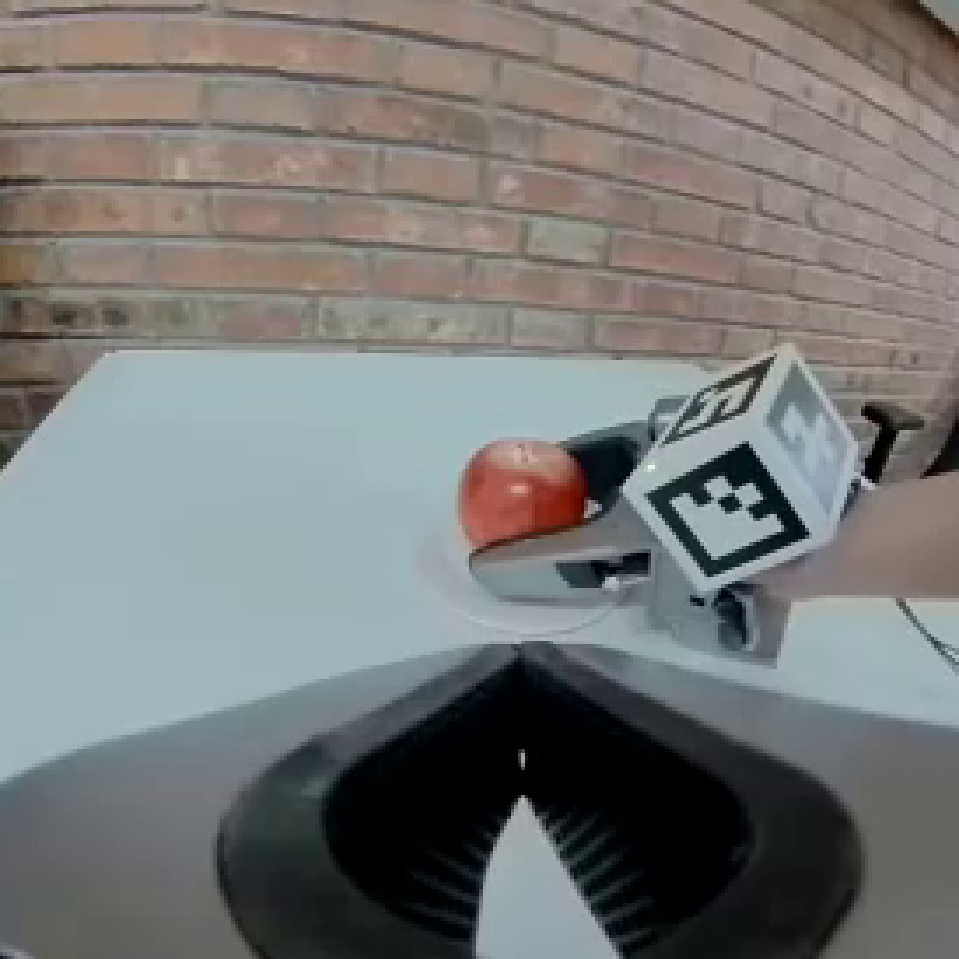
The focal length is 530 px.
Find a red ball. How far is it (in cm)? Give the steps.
Position in the image: (519, 484)
Edge pixels: (459, 502), (581, 471)
Apparent span = √((581 − 459)² + (502 − 471)²) = 126 px
True span ≈ 7.2 cm
Depth = focal length × true span ÷ apparent span = 530 × 7.2 ÷ 126 = 30.3 cm
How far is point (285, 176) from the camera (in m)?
0.503
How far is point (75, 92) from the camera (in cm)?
38.6
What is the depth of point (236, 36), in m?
0.425
